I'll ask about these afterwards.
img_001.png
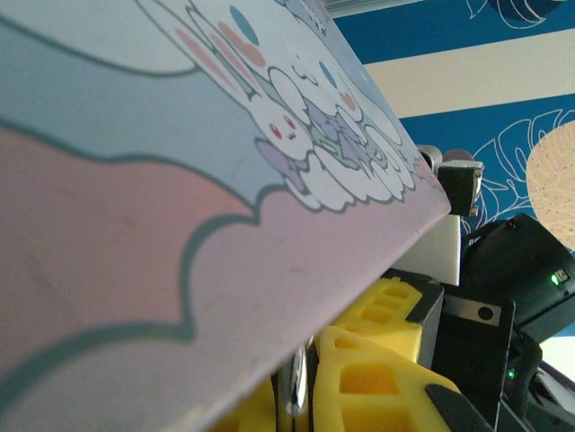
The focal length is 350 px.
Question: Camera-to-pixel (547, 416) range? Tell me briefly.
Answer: The distance between the lens and pixel (547, 416) is 22.7 cm.

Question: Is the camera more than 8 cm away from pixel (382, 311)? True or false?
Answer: True.

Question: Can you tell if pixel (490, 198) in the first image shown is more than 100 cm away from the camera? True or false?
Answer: False.

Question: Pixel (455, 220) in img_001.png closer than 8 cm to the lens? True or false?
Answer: False.

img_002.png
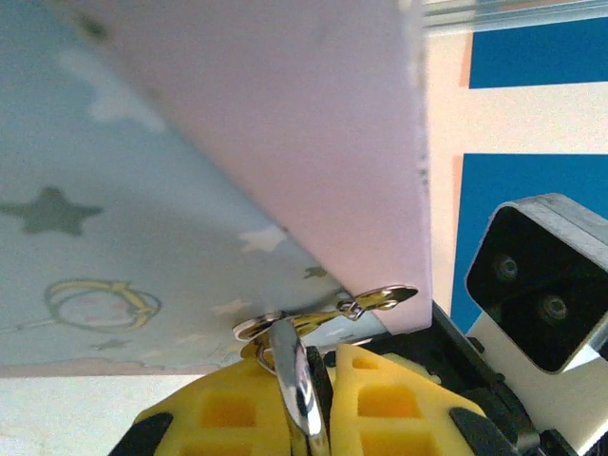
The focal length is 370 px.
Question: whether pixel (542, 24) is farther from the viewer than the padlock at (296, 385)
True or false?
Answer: True.

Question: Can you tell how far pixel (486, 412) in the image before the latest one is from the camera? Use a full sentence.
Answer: From the look of it, pixel (486, 412) in the image before the latest one is 14.8 cm from the camera.

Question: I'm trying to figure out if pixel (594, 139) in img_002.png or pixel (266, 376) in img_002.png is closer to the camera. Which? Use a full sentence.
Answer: Of pixel (594, 139) in img_002.png and pixel (266, 376) in img_002.png, the lower depth value goes to pixel (266, 376) in img_002.png.

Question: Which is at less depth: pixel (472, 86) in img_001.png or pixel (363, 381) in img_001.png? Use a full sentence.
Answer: Of pixel (472, 86) in img_001.png and pixel (363, 381) in img_001.png, the shallower in depth is pixel (363, 381) in img_001.png.

